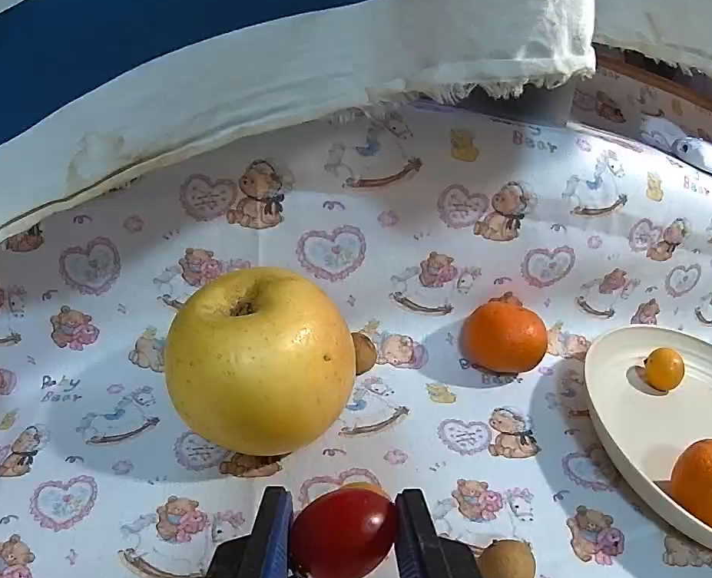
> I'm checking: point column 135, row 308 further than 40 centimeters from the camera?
nope
